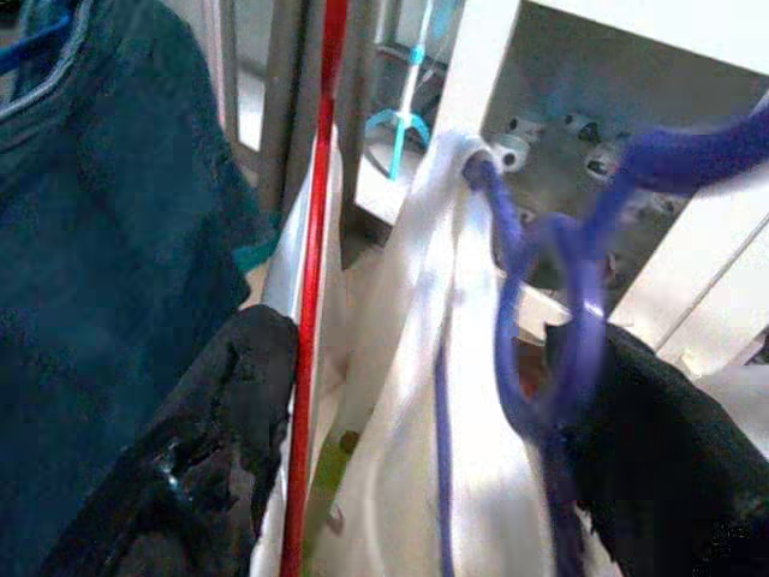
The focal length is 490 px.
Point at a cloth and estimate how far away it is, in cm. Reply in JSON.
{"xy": [166, 517], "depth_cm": 5.8}
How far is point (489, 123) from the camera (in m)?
0.63
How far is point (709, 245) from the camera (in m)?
0.51
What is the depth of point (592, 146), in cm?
70.4
